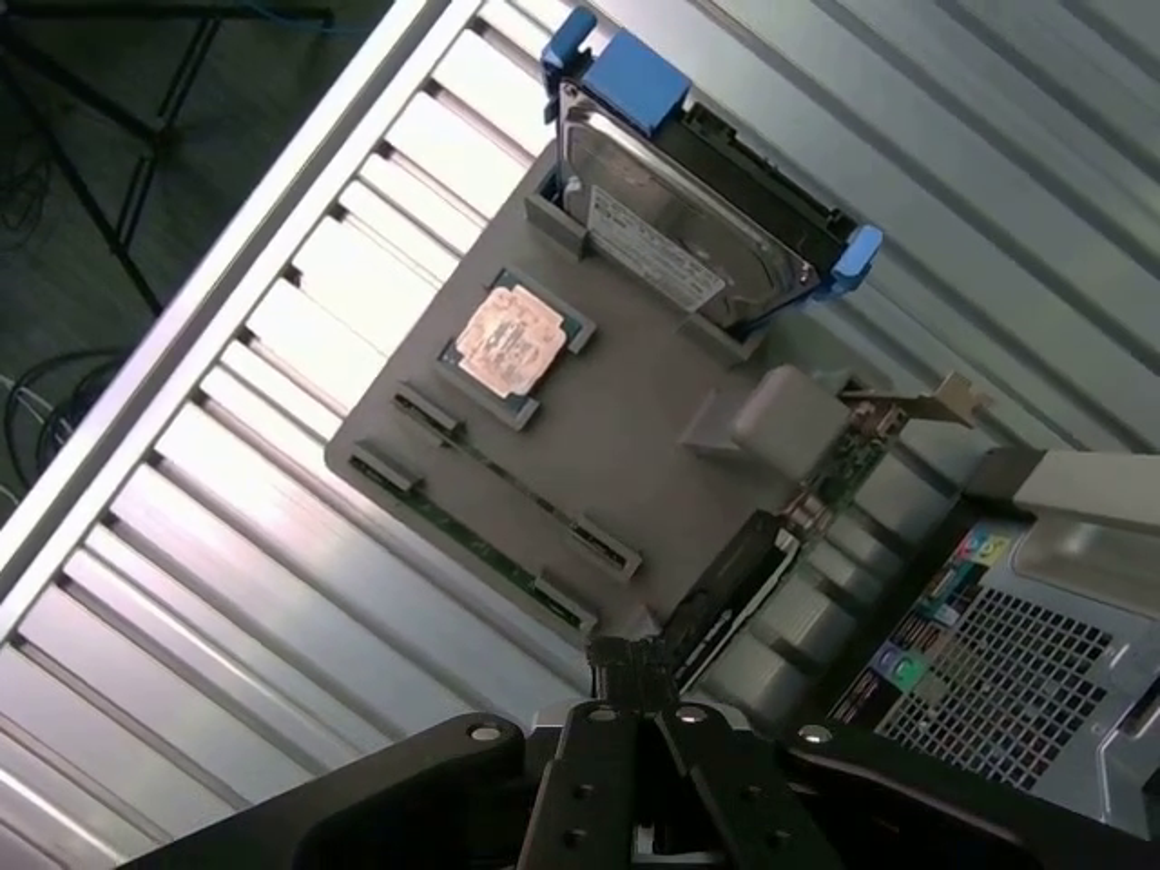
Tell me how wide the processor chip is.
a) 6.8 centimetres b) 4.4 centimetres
b
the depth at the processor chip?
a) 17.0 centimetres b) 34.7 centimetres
b
